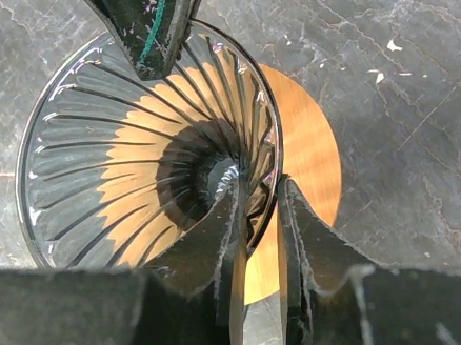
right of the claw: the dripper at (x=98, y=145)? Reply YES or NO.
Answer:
NO
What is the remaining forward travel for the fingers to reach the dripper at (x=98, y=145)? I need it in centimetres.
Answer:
Roughly 4.0 cm ahead of the tips.
